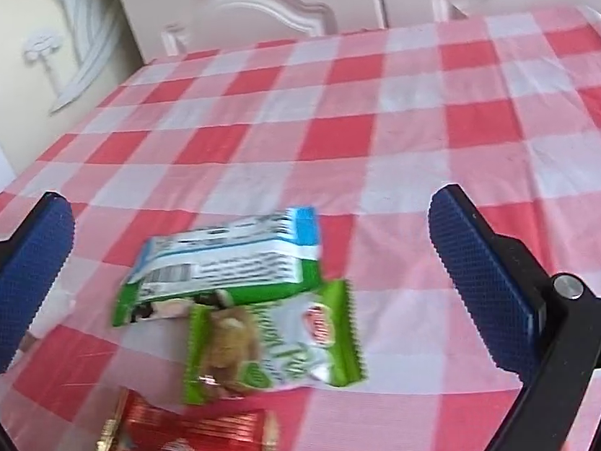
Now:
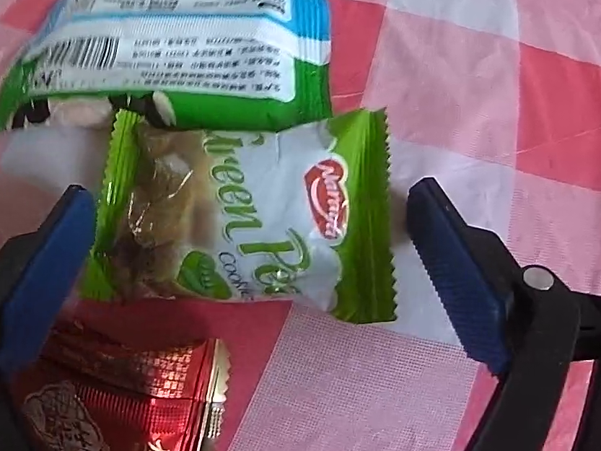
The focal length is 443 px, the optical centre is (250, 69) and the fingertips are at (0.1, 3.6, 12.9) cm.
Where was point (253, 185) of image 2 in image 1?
[277, 325]
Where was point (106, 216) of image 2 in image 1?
[192, 360]
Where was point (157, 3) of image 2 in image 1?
[212, 240]
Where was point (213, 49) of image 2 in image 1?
[249, 262]
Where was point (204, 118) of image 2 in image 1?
[247, 299]
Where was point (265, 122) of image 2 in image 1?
[283, 295]
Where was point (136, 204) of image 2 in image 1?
[211, 348]
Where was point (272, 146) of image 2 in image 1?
[284, 304]
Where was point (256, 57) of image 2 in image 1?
[275, 262]
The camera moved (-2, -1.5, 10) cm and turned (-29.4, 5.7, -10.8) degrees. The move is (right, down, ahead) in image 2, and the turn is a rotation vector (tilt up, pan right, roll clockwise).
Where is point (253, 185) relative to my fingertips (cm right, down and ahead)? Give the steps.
Match in image 1: (277, 325)
Lens distortion: too large to triangulate
Depth ~ 10.4 cm
Right of the camera = (x - centre x) * depth / focal length = (253 - 250) * 10.4 / 443 = 0.1 cm
Down from the camera = (y - centre y) * depth / focal length = (185 - 69) * 10.4 / 443 = 2.7 cm
Offset = (right, down, depth) - fingertips = (0.1, 2.7, 10.4) - (0.1, 3.6, 12.9) = (0.0, -0.9, -2.5) cm
Would closing now pinch that exact spot? maybe
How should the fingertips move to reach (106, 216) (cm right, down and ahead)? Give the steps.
Match in image 1: (192, 360)
Lens distortion: too large to triangulate
Depth ~ 11.4 cm
Right of the camera ~ -4.0 cm
Down from the camera ~ 4.1 cm
Offset = (right, down, depth) - fingertips = (-4.0, 4.1, 11.4) - (0.1, 3.6, 12.9) = (-4.1, 0.5, -1.5) cm
Would closing now pinch that exact spot? maybe
